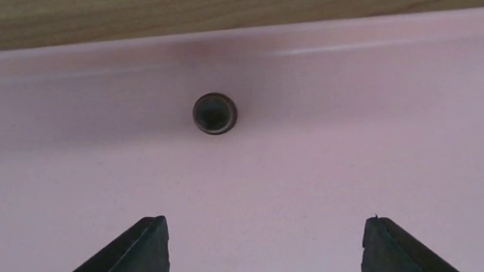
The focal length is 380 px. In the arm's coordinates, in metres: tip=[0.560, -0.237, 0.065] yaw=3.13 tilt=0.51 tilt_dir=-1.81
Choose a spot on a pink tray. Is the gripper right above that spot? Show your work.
Pink tray: at (432, 122)
Spot straight below the gripper: (252, 206)
Error right in the picture: about 0.071 m
Error up in the picture: about 0.031 m
Picture right, in the arm's axes = (cos(yaw), sin(yaw)) = (cos(3.13), sin(3.13)) = (-1.000, 0.012)
Picture up, in the arm's axes = (-sin(yaw), cos(yaw)) = (-0.012, -1.000)
Move = error right * picture right + error up * picture up = 0.071 * (-1.000, 0.012) + 0.031 * (-0.012, -1.000) = (-0.071, -0.030) m
Target = tip + move = (0.560, -0.237) + (-0.071, -0.030) = (0.489, -0.267) m
Length of the move = sqrt((-0.071)^2 + (-0.030)^2) = 0.077 m
Lined up (within 0.02 m)? 0.077 >= 0.02, so no
